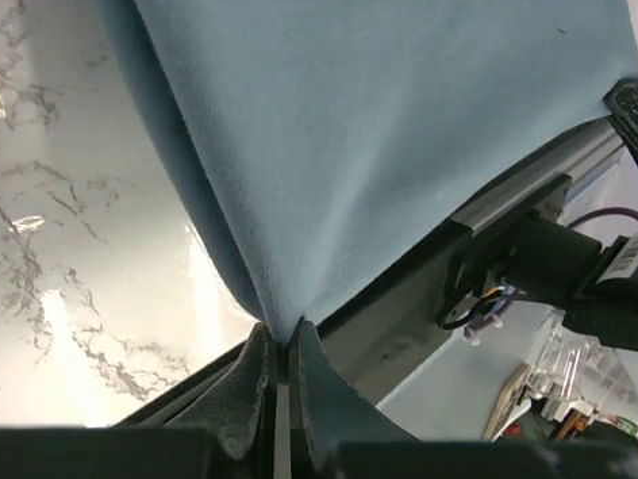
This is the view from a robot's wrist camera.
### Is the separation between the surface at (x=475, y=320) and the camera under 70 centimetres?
yes

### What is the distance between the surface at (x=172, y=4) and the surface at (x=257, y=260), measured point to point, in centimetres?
7 centimetres

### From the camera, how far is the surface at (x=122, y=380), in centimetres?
19 centimetres

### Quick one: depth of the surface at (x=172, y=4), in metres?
0.13 metres

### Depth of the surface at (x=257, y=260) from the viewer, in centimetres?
14 centimetres

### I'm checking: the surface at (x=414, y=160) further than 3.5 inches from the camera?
yes

